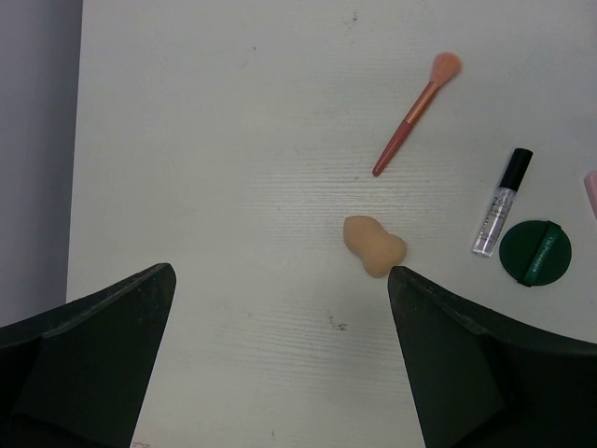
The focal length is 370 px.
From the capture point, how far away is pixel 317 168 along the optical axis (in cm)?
32.6

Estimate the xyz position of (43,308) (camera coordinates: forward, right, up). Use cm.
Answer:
(38.5, -26.8, -8.4)

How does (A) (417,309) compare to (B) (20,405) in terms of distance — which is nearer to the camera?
(B) (20,405)

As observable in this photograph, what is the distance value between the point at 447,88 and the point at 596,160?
0.128 metres

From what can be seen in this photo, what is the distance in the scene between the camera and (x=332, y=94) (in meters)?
0.326

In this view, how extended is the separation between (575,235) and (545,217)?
0.99 inches

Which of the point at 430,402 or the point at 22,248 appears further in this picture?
the point at 22,248

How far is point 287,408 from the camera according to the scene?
324 mm

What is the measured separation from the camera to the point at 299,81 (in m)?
0.333

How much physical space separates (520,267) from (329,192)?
16.4cm

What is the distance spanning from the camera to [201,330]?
0.343 m

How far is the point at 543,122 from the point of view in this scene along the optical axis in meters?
0.290

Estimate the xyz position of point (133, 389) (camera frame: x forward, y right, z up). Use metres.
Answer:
(0.114, -0.051, -0.050)

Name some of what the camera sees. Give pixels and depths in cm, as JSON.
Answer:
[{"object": "beige sponge", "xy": [373, 245], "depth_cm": 28.4}]

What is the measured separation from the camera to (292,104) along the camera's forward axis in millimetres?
333

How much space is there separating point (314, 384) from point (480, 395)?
263 millimetres

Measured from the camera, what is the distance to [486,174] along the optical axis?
0.976 feet

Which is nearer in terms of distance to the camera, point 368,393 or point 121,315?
point 121,315
